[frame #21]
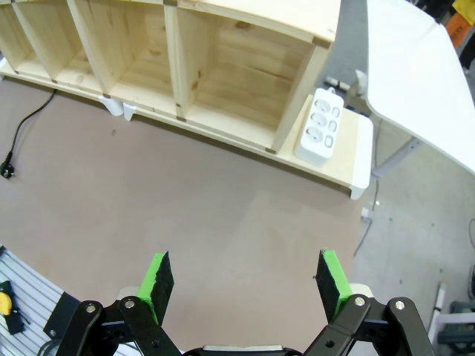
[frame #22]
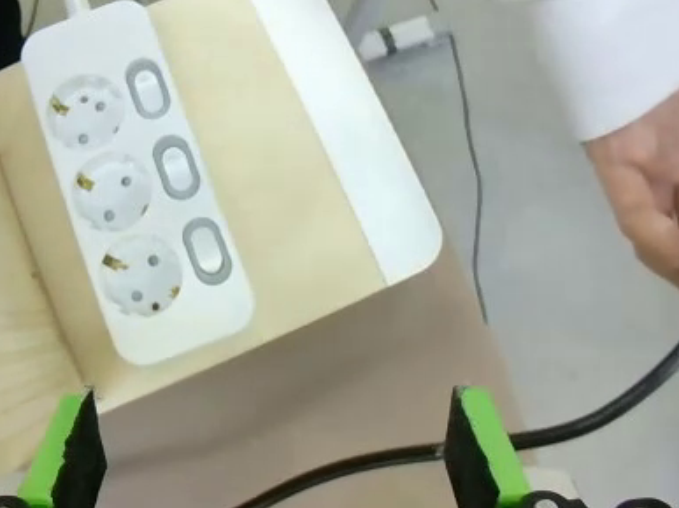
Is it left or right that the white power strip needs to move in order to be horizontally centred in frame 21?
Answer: left
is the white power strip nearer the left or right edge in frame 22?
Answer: left
